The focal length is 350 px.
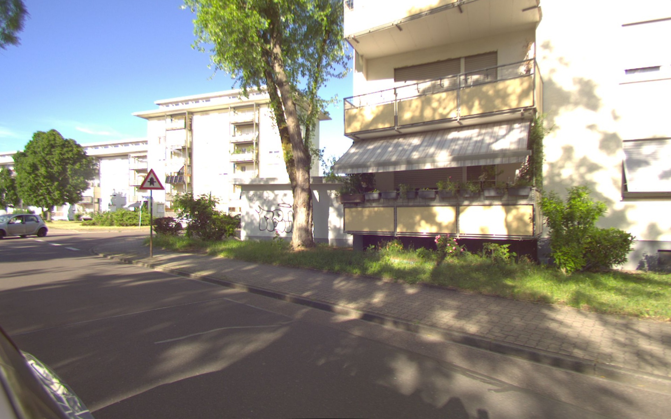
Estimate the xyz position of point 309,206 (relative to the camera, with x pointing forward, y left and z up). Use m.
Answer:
(12.04, 0.72, 0.07)

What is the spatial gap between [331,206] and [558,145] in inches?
302

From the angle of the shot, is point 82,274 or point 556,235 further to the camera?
point 82,274

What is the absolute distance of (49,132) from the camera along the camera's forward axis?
146 ft

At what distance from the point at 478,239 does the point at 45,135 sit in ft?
178

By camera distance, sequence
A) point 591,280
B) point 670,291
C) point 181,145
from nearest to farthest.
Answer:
1. point 670,291
2. point 591,280
3. point 181,145

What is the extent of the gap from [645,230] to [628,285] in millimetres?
3190

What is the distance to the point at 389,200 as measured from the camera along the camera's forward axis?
9.23 meters

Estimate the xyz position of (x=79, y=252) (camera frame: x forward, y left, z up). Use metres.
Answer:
(14.65, 10.55, -1.81)

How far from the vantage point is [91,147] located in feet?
223

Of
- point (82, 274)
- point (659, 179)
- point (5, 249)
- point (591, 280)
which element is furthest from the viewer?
point (5, 249)

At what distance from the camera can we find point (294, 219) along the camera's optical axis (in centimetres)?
1435

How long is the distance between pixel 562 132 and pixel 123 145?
7270 cm

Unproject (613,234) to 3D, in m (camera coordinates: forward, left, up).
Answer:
(7.01, -5.69, -0.51)

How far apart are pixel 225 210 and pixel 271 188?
2.67 metres

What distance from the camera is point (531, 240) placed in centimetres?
930

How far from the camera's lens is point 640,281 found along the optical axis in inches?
245

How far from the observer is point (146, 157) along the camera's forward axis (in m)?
62.3

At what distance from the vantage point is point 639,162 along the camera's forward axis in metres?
8.00

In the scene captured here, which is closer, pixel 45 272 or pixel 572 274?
pixel 572 274

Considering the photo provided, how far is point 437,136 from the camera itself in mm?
8848

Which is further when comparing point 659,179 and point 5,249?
point 5,249

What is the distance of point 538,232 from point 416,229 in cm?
266
